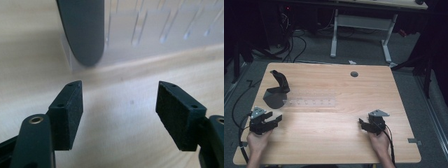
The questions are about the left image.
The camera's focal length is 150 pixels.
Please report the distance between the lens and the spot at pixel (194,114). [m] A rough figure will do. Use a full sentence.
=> From the viewpoint of this photo, the spot at pixel (194,114) is 0.08 meters away.
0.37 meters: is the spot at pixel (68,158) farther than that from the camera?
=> no
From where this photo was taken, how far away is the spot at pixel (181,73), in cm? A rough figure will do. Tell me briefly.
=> The spot at pixel (181,73) sits 28 centimeters from the camera.
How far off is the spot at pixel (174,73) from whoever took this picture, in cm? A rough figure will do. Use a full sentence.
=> The z-distance from the camera to the spot at pixel (174,73) is 28 centimeters.
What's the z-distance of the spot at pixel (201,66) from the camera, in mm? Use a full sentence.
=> From the lens, the spot at pixel (201,66) is about 297 millimeters away.
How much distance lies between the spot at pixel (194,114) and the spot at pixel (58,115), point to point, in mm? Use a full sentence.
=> The direct distance between the spot at pixel (194,114) and the spot at pixel (58,115) works out to 67 millimeters.
